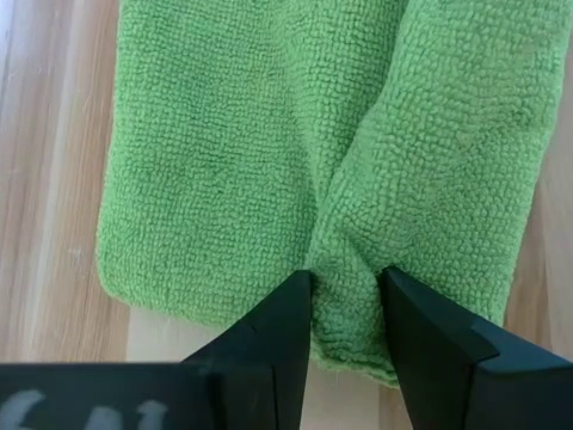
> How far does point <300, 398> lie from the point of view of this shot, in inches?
I'd estimate 3.3 inches.
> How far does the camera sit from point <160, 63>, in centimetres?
13.2 centimetres from the camera.
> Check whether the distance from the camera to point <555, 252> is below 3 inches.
no
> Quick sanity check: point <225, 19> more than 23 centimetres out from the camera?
no
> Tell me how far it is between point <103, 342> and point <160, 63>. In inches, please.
I get 3.8 inches.
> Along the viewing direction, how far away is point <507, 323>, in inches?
Point <507, 323> sits about 4.0 inches away.
